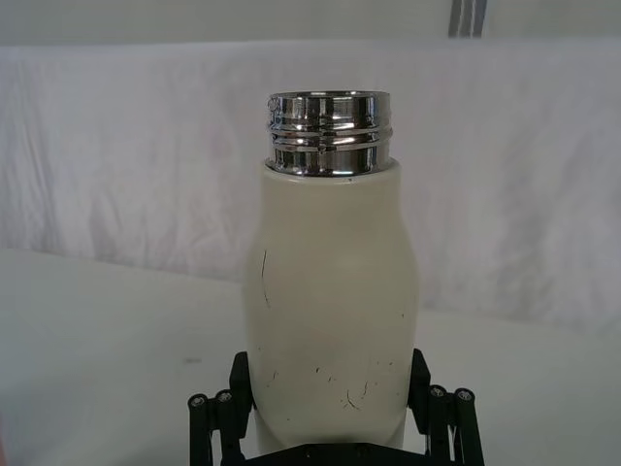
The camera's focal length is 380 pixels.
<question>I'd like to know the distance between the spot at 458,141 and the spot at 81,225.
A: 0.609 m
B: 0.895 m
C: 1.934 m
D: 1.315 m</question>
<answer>A</answer>
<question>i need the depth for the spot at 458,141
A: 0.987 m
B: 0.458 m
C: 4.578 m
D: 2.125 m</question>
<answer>B</answer>
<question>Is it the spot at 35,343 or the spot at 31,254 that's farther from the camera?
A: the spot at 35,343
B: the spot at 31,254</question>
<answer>B</answer>
